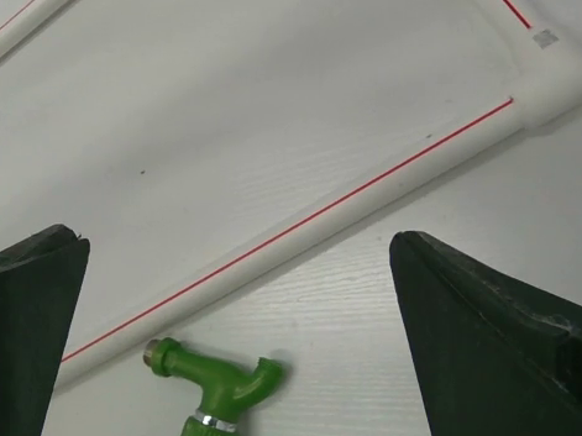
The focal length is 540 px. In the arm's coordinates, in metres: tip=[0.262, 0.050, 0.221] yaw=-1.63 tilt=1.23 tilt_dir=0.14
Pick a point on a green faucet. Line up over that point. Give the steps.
Green faucet: pixel (236, 388)
Going straight down, the gripper lands at: (410, 286)
Error right in the image ≈ -0.112 m
Error up in the image ≈ -0.064 m
Image right, in the arm's axes = (cos(yaw), sin(yaw)) = (cos(-1.63), sin(-1.63)) = (-0.059, -0.998)
Image up, in the arm's axes = (-sin(yaw), cos(yaw)) = (0.998, -0.059)
Move = error right × image right + error up × image up = -0.112 × (-0.059, -0.998) + (-0.064) × (0.998, -0.059) = (-0.057, 0.116) m
Target = tip + move = (0.262, 0.050) + (-0.057, 0.116) = (0.205, 0.166) m
Distance to move = √((-0.057)² + 0.116²) = 0.129 m
Lined up before moving (within 0.02 m)? 0.129 ≥ 0.02, so no
